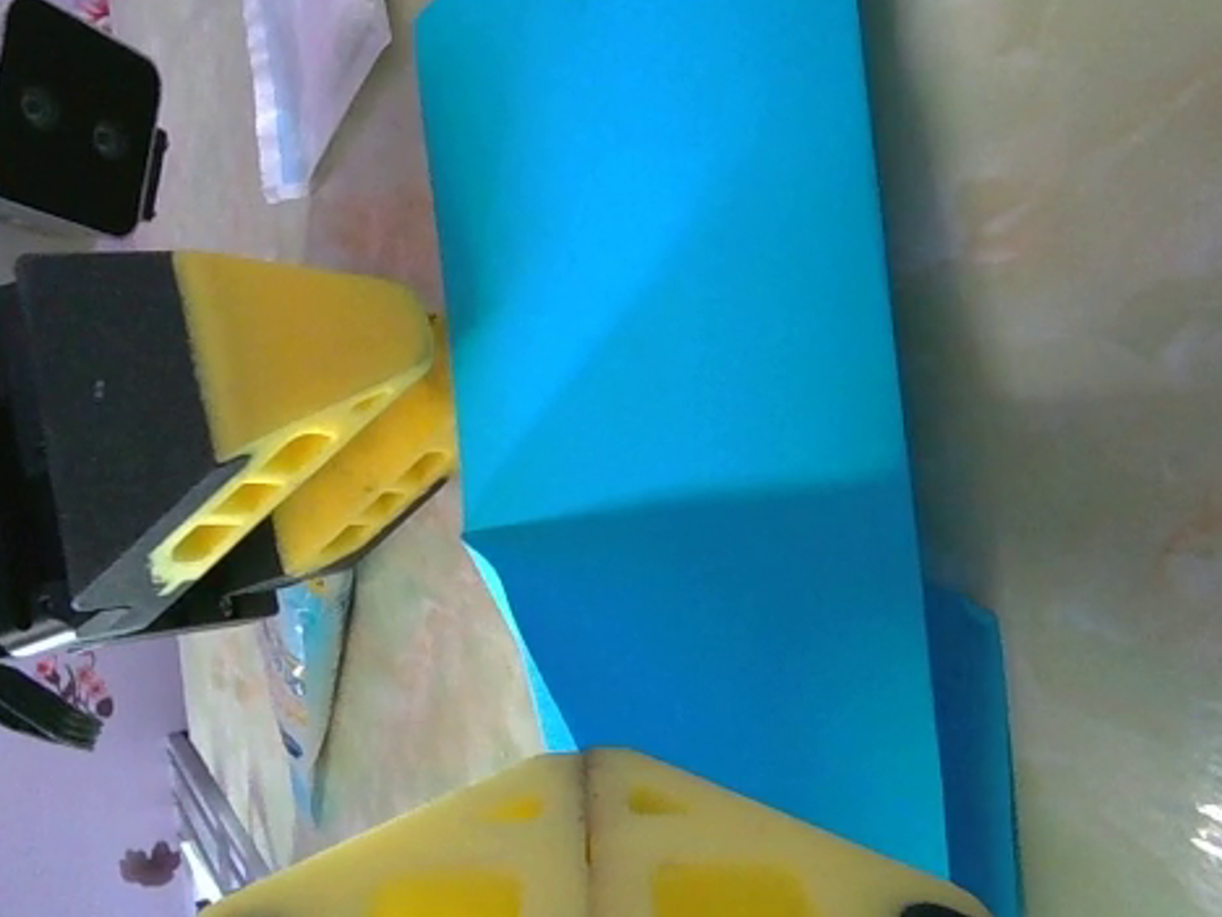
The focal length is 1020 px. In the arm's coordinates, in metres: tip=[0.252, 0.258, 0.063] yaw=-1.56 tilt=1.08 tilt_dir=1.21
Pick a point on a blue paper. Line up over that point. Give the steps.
Blue paper: at (682, 450)
Going straight down, the gripper lands at: (958, 686)
Gap right in the image ≈ -0.040 m
Gap up in the image ≈ 0.023 m
Image right, in the arm's axes = (cos(yaw), sin(yaw)) = (cos(-1.56), sin(-1.56)) = (0.011, -1.000)
Image up, in the arm's axes = (-sin(yaw), cos(yaw)) = (1.000, 0.011)
Move = gap right × image right + gap up × image up = -0.040 × (0.011, -1.000) + 0.023 × (1.000, 0.011) = (0.023, 0.040) m
Goal = tip + move = (0.252, 0.258) + (0.023, 0.040) = (0.275, 0.298) m
Distance to move = √(0.023² + 0.040²) = 0.046 m
Lined up before the move (within 0.02 m)? 0.046 ≥ 0.02, so no
